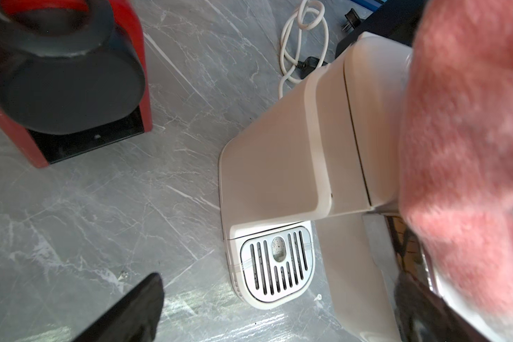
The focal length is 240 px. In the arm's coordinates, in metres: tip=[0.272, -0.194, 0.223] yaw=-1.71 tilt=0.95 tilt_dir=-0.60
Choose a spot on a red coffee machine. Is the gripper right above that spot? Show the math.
Red coffee machine: at (60, 87)
Going straight down, the gripper lands at: (182, 258)
Error right in the image ≈ -0.093 m
Error up in the image ≈ 0.077 m
Image right, in the arm's axes = (cos(yaw), sin(yaw)) = (cos(-1.71), sin(-1.71)) = (-0.139, -0.990)
Image up, in the arm's axes = (-sin(yaw), cos(yaw)) = (0.990, -0.139)
Move = error right · image right + error up · image up = -0.093 · (-0.139, -0.990) + 0.077 · (0.990, -0.139) = (0.089, 0.081) m
Goal = tip + move = (0.272, -0.194) + (0.089, 0.081) = (0.361, -0.113) m
Length of the move = √(0.089² + 0.081²) = 0.120 m
Lined up (within 0.02 m)? 0.120 ≥ 0.02, so no
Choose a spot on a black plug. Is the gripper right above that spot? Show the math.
Black plug: at (308, 63)
Going straight down, the gripper lands at: (182, 258)
Error right in the image ≈ 0.164 m
Error up in the image ≈ 0.293 m
Image right, in the arm's axes = (cos(yaw), sin(yaw)) = (cos(-1.71), sin(-1.71)) = (-0.139, -0.990)
Image up, in the arm's axes = (-sin(yaw), cos(yaw)) = (0.990, -0.139)
Move = error right · image right + error up · image up = 0.164 · (-0.139, -0.990) + 0.293 · (0.990, -0.139) = (0.267, -0.203) m
Goal = tip + move = (0.272, -0.194) + (0.267, -0.203) = (0.539, -0.397) m
Length of the move = √(0.267² + (-0.203)²) = 0.335 m
Lined up (within 0.02 m)? 0.335 ≥ 0.02, so no
